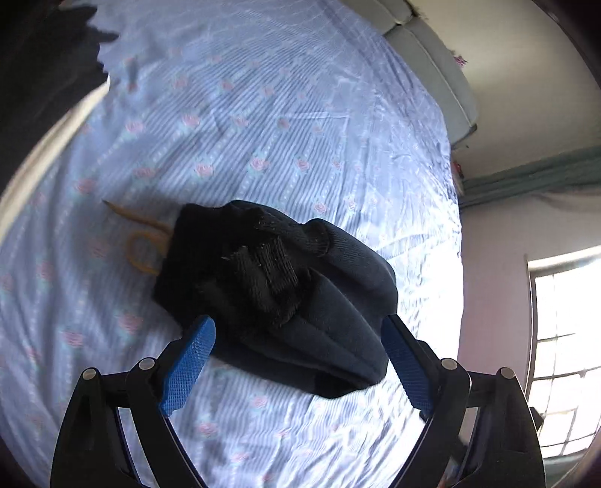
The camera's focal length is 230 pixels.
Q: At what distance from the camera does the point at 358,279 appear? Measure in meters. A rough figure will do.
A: approx. 0.20 meters
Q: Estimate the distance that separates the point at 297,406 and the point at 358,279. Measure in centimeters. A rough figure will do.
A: approx. 19 centimeters
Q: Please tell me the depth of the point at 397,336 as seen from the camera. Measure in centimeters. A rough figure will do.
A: approx. 9 centimeters
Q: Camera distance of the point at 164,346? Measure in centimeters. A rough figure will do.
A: approx. 18 centimeters
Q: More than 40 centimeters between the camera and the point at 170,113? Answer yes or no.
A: no
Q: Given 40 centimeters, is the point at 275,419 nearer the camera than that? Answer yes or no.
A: yes
